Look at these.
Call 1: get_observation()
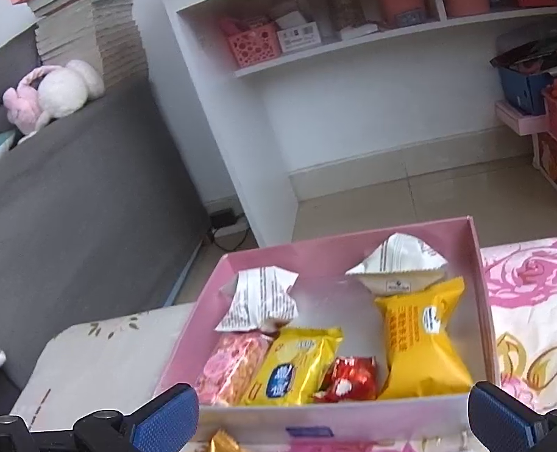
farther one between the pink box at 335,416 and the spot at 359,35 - The spot at 359,35
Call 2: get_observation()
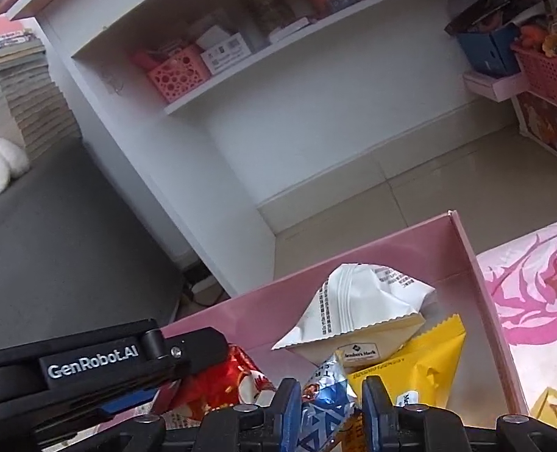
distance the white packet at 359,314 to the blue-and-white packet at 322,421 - 4.0 in
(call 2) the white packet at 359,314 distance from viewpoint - 8.3 in
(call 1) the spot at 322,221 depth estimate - 48.1 in
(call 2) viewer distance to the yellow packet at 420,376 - 6.6 in
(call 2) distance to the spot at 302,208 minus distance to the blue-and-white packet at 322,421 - 42.6 in
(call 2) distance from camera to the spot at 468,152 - 41.3 in
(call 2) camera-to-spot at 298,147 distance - 44.3 in
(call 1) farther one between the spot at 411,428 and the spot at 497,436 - The spot at 411,428
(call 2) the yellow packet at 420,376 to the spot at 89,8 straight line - 26.6 in
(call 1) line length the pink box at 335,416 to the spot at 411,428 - 2.0 in
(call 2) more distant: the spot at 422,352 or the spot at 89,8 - The spot at 89,8
